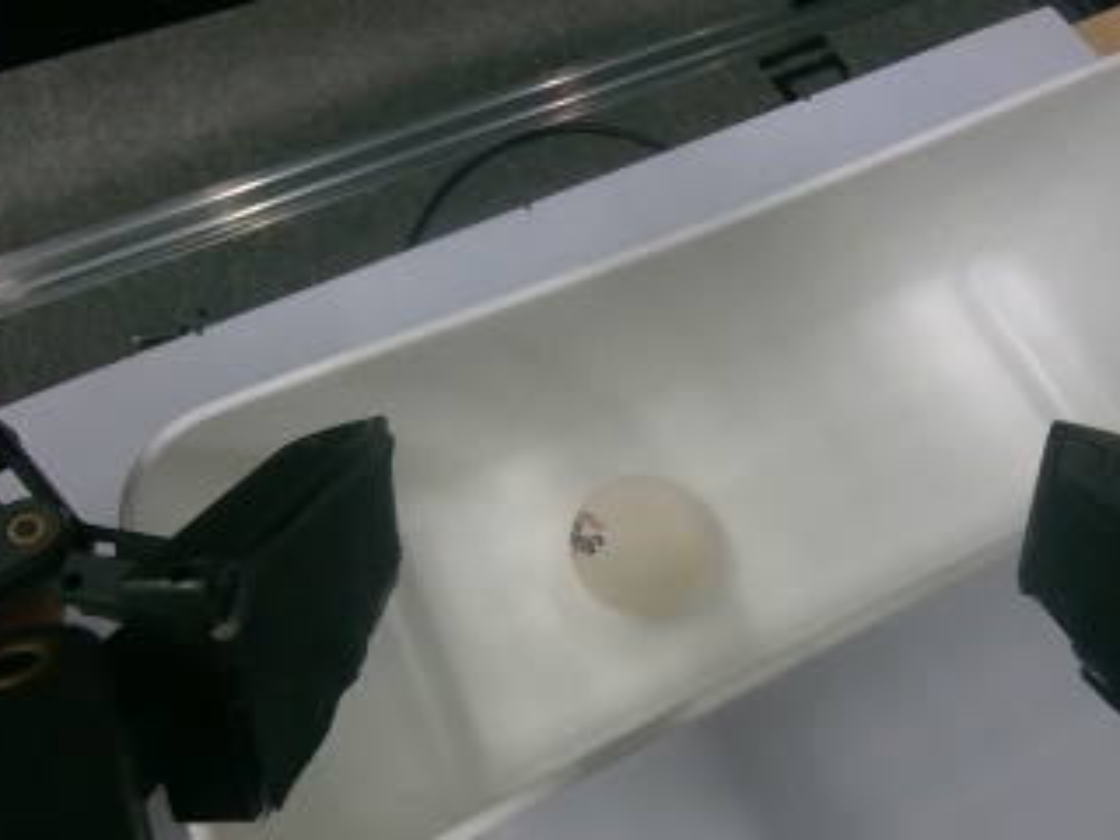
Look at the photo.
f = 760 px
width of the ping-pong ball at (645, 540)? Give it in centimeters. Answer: 5.1 cm.
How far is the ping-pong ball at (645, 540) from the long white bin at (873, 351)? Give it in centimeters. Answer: 10.5 cm.
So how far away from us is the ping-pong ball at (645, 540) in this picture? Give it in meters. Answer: 0.244 m.
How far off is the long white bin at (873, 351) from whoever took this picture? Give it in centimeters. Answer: 26.9 cm.
